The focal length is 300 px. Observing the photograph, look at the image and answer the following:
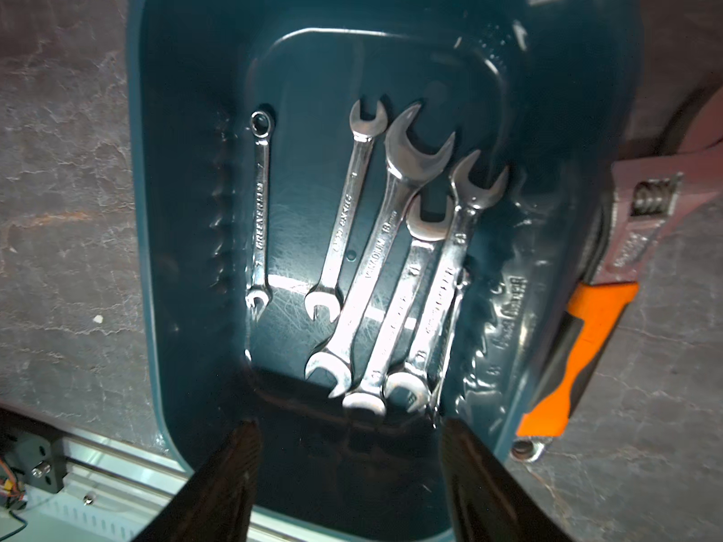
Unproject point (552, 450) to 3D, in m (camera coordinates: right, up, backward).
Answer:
(0.123, -0.108, -0.205)

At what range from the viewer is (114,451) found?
271mm

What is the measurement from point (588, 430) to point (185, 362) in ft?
0.80

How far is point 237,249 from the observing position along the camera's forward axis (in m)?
0.19

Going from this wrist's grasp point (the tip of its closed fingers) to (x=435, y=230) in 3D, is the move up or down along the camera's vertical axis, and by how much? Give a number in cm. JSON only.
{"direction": "up", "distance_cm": 7.0}

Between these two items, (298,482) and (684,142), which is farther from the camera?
(298,482)

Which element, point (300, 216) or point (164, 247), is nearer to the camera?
point (164, 247)

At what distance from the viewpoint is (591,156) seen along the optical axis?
99mm

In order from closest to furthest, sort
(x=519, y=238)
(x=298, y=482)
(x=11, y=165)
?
1. (x=519, y=238)
2. (x=298, y=482)
3. (x=11, y=165)

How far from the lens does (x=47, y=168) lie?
198mm

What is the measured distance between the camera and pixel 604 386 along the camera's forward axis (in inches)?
7.40

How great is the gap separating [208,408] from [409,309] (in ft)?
0.44

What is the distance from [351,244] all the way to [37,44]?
8.86 inches

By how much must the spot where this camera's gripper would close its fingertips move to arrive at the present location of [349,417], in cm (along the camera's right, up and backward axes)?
(-0.5, -4.4, -11.4)

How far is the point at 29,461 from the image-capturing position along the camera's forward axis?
0.28 meters

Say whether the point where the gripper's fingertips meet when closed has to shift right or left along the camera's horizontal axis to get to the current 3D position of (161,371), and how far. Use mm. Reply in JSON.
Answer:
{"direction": "left", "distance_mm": 96}

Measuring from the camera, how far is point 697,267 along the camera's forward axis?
163mm

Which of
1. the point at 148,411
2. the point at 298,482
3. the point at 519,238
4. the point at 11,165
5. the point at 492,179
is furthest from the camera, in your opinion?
the point at 148,411

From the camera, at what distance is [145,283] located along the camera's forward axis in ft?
0.44

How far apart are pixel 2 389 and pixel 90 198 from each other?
0.22m

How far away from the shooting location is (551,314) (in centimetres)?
11.4

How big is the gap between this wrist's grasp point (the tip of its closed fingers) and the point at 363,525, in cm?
10.3

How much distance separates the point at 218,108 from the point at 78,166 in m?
0.12

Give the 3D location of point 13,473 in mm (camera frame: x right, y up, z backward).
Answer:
(-341, -185, -282)

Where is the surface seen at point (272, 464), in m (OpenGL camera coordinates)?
(-0.055, -0.110, -0.184)

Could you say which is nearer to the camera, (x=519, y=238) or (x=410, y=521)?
(x=519, y=238)

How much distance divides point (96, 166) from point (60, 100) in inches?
1.64
